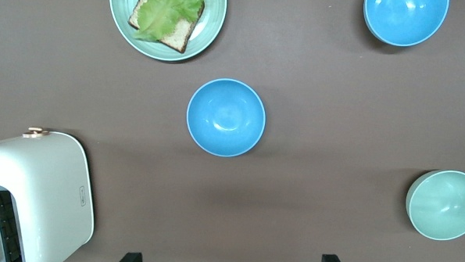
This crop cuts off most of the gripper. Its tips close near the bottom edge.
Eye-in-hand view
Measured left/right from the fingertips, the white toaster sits 31.0 cm left.
